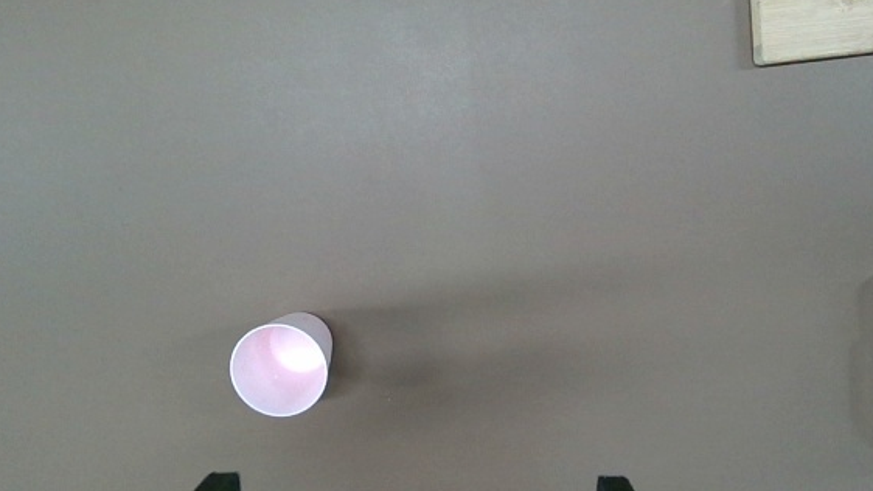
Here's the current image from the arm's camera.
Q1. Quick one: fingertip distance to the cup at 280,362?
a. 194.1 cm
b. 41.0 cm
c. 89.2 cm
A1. b

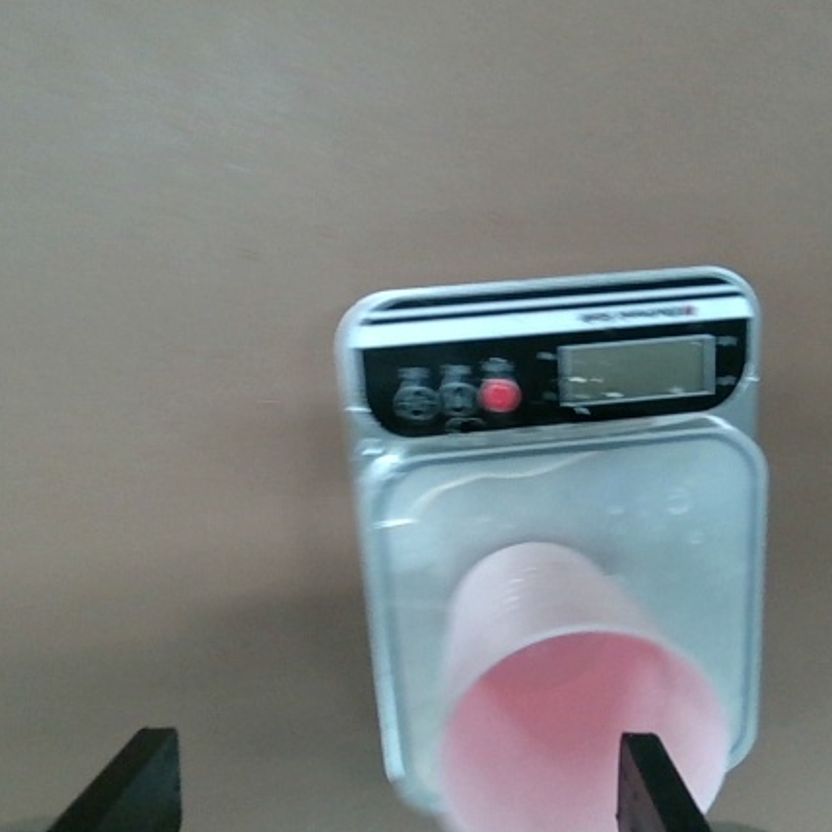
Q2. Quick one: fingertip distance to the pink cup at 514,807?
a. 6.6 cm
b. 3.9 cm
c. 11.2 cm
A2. a

